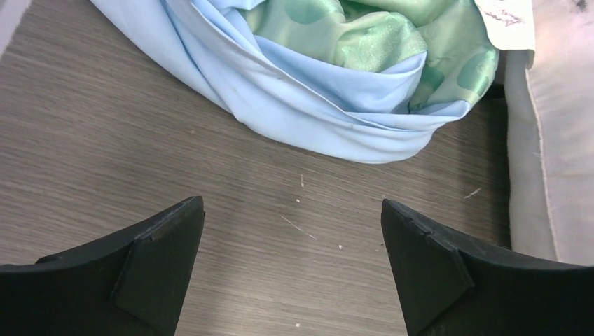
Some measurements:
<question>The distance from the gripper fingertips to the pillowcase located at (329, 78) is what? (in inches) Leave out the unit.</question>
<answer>4.7</answer>
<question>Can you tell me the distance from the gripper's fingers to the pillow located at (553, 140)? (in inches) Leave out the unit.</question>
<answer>9.0</answer>
